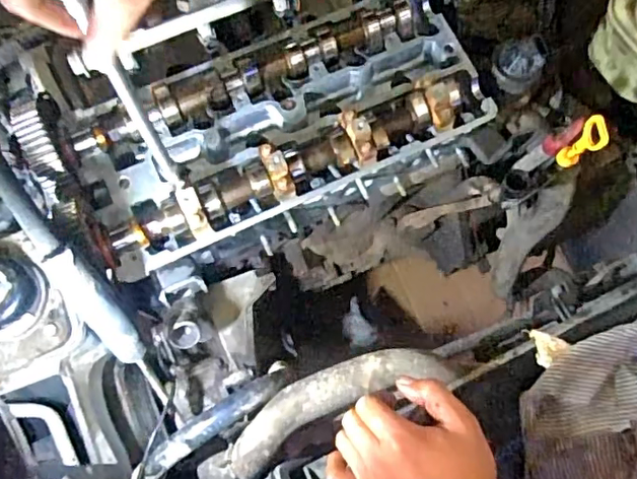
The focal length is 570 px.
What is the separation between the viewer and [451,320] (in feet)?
4.292

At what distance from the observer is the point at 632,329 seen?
0.481 m

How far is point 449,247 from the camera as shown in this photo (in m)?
0.925

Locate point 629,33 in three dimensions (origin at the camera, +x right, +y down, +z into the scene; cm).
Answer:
(33.1, -21.9, 61.2)

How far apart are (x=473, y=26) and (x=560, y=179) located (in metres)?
0.250

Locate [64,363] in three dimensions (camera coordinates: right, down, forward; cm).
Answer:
(-31.1, 15.2, 70.2)

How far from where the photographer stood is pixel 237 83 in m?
0.620

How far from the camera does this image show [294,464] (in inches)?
23.97

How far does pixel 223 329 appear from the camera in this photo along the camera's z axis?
71.9 centimetres

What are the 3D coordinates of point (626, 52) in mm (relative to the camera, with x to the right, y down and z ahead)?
(338, -205, 630)

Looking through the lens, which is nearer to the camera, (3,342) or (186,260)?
(186,260)

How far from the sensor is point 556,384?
0.476 metres

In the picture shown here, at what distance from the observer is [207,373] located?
710 millimetres

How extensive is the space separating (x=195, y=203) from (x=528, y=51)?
1.294ft

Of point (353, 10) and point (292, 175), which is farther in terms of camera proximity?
point (353, 10)

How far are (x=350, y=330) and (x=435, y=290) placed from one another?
0.313 metres

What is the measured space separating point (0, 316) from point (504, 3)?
741 millimetres

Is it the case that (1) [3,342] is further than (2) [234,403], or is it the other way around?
(1) [3,342]

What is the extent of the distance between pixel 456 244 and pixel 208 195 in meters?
0.475

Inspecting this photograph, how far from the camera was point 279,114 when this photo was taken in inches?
25.44

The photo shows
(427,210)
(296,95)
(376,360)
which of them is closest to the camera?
(376,360)

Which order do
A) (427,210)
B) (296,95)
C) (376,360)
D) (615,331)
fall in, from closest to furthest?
(615,331) < (376,360) < (296,95) < (427,210)

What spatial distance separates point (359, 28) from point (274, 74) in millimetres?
108
